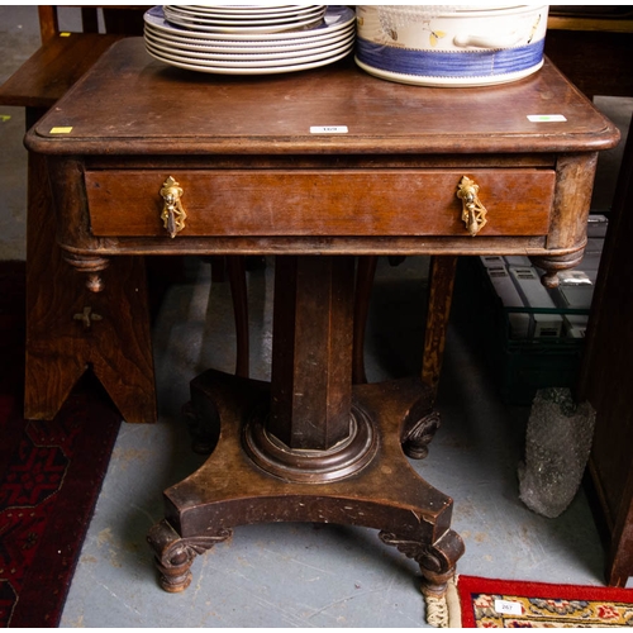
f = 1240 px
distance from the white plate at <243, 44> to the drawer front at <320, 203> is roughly 0.2 m
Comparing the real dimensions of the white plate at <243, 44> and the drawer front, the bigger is the drawer front.
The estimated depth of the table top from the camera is 1.4 m.
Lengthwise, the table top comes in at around 0.6 m.
